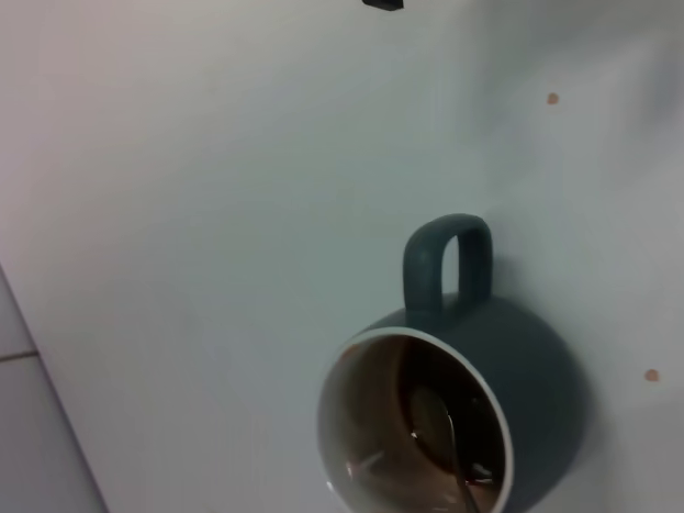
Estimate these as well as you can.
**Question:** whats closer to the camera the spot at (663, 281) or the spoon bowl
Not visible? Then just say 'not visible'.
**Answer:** spot at (663, 281)

